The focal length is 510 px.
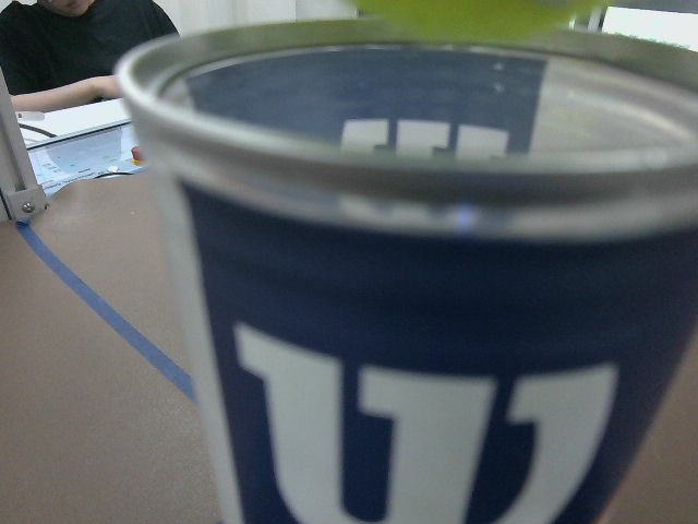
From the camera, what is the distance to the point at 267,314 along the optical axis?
0.335 ft

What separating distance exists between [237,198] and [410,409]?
2.16 inches

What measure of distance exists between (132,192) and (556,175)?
19.35 inches

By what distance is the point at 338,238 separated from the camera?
0.306ft

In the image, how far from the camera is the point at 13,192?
44.5 centimetres

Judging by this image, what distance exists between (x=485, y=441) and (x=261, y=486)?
0.182 ft

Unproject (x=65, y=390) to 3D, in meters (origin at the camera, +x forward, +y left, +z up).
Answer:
(0.294, 0.165, -0.073)

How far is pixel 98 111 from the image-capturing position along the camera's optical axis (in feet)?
3.493

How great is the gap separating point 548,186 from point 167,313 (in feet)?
1.006

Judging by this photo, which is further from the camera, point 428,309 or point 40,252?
point 40,252

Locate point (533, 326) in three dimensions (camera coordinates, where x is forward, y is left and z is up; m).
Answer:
(0.107, -0.039, -0.013)

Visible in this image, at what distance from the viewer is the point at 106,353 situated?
320mm

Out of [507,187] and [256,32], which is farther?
[256,32]

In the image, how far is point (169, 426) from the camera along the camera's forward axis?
0.275 meters

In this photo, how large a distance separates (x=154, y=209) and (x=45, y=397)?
234 millimetres

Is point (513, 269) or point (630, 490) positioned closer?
point (513, 269)

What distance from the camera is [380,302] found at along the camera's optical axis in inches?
3.71

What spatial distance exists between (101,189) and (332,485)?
493 mm

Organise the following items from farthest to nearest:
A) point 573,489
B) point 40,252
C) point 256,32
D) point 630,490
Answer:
1. point 40,252
2. point 630,490
3. point 256,32
4. point 573,489

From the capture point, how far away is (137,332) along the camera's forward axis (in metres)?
0.338

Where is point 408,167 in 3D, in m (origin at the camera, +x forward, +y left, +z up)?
(0.096, -0.011, 0.018)

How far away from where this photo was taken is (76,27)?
51.75 inches

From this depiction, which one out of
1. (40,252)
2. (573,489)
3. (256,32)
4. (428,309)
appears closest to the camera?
(428,309)
